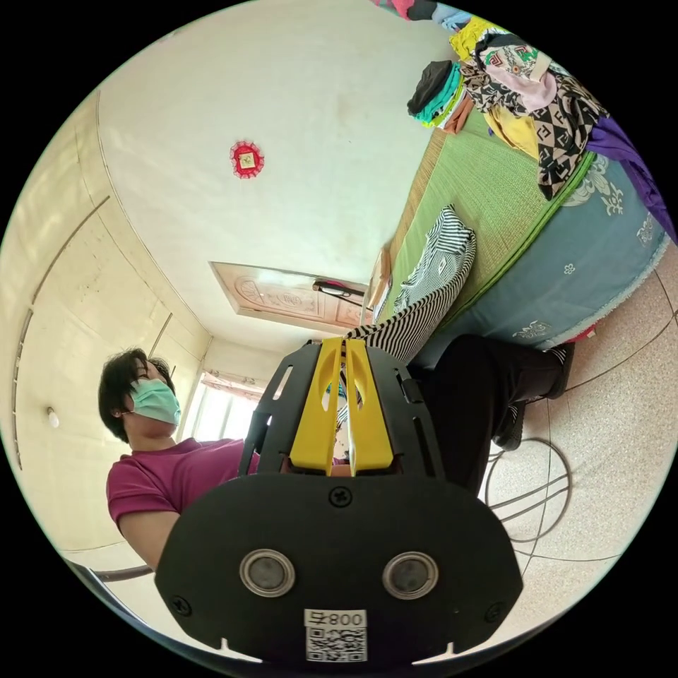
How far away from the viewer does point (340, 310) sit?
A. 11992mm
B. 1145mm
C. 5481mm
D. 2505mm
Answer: D
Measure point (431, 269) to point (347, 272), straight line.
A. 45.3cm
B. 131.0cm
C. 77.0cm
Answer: B
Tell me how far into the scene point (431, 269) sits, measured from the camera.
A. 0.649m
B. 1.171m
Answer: A
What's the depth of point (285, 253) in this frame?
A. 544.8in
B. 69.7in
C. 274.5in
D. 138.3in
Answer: B
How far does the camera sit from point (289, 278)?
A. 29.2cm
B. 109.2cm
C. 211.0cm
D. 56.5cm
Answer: C
